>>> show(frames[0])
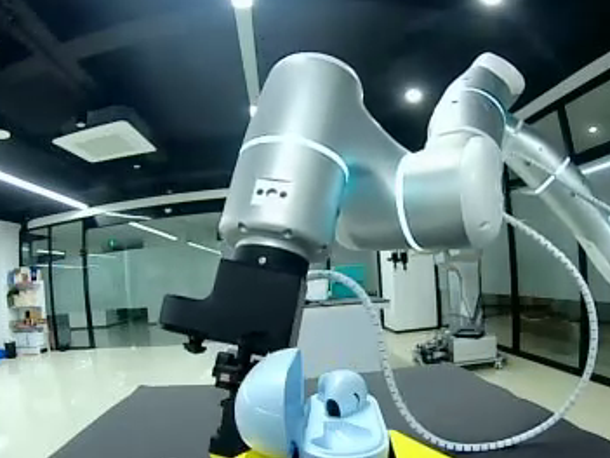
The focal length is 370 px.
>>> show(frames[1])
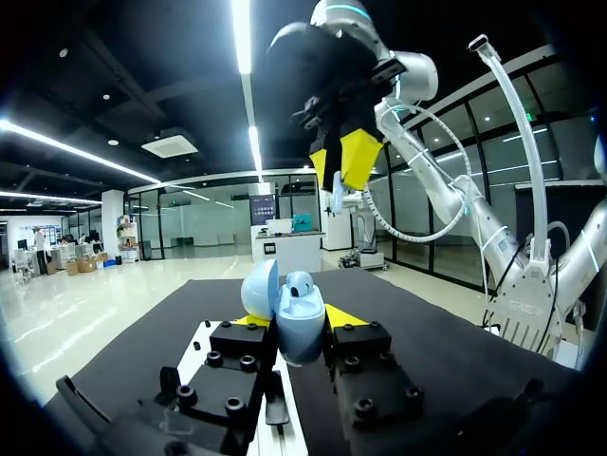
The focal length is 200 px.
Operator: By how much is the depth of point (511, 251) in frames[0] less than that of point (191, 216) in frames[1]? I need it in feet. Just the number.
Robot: 4.4
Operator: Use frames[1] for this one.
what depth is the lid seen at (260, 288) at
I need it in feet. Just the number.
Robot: 0.3
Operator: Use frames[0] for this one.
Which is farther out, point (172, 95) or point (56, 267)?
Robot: point (56, 267)
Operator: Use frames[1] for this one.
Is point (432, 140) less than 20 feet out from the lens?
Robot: yes
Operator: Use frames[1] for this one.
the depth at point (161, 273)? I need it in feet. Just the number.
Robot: 10.2
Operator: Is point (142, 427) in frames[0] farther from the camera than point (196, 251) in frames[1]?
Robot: no
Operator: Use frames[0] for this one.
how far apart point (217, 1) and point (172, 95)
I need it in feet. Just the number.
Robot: 4.2
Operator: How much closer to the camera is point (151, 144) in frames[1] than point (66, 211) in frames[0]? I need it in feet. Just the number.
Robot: 9.0
